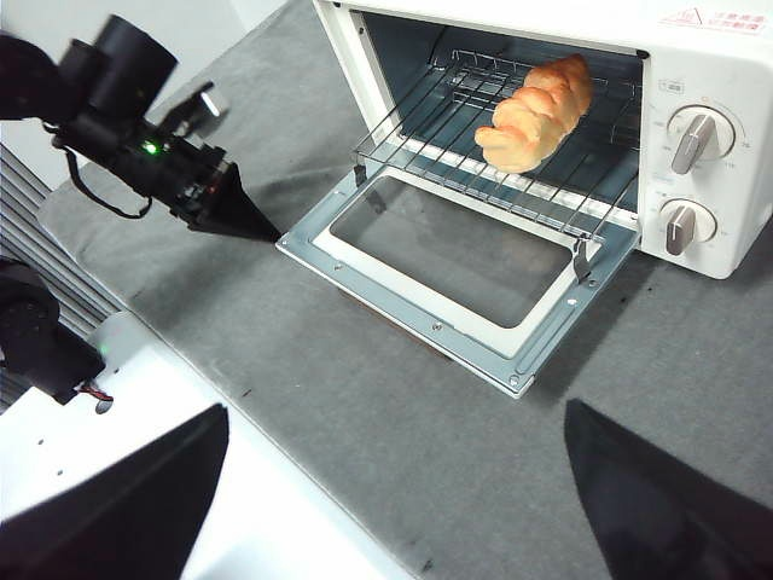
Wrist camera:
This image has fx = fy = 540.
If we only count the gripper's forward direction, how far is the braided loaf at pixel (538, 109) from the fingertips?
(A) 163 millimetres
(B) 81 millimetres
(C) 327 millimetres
C
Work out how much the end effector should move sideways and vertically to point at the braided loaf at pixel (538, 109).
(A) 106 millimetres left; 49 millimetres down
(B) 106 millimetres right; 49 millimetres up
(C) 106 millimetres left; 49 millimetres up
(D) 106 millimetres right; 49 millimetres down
B
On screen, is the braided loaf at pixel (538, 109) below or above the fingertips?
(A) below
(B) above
B
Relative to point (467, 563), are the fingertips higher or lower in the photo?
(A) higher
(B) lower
A
